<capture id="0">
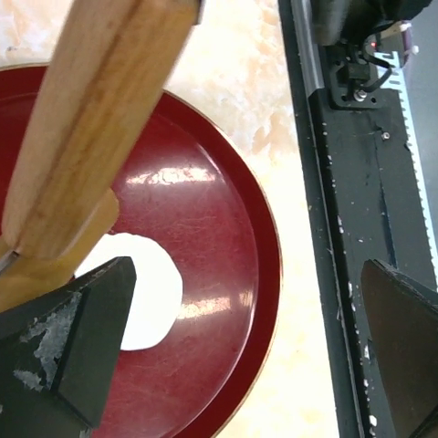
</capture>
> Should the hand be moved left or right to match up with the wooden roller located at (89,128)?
Left.
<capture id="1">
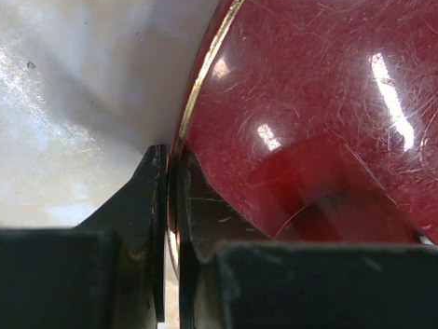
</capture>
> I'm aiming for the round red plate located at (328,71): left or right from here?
Right.
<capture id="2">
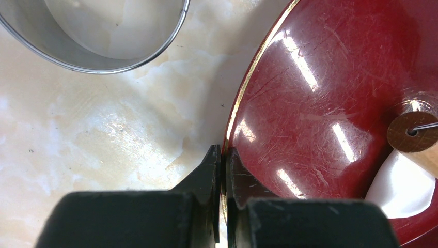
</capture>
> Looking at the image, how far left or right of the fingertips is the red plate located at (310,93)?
Right by 57 mm.
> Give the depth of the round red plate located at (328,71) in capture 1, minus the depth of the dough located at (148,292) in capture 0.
-158 mm.
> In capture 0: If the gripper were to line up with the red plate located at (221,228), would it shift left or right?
Left.
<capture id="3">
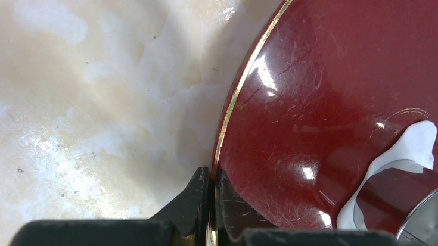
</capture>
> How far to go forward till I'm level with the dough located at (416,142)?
33 mm.
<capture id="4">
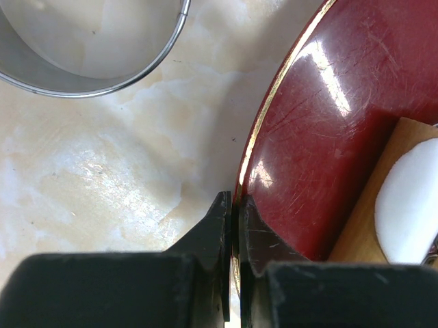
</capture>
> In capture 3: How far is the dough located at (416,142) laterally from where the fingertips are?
Right by 143 mm.
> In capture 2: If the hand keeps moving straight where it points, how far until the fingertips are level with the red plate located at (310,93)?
27 mm.
